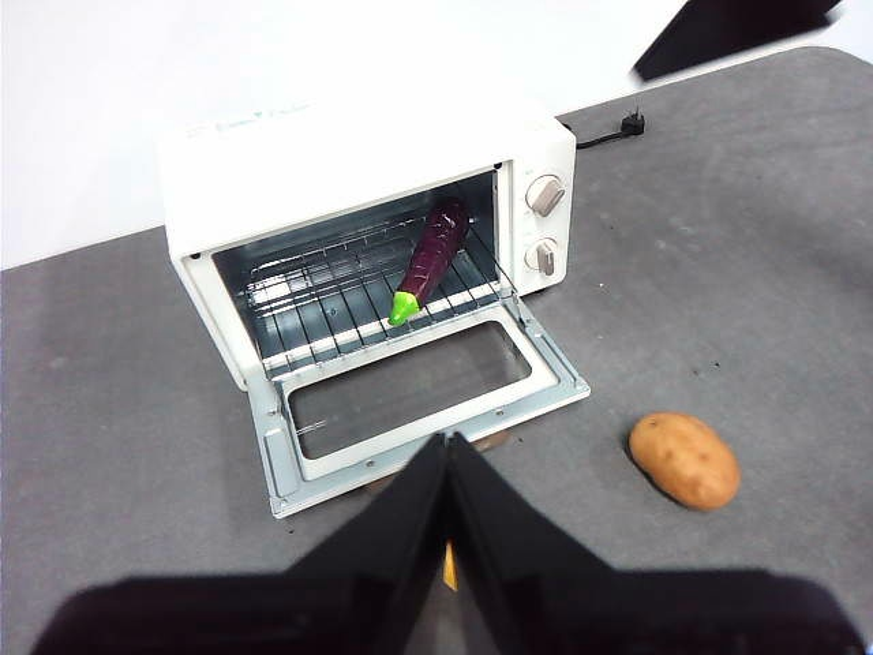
Query: Can I get the width of the eggplant located at (430, 251)?
A) 37 mm B) 66 mm
Result: A) 37 mm
Query: Need depth of the eggplant located at (430, 251) from the camera.
A) 611 mm B) 290 mm
Result: A) 611 mm
Query: Compute the depth of the oven located at (356, 143) in camera coordinates.
A) 571 mm B) 282 mm C) 1155 mm
Result: A) 571 mm
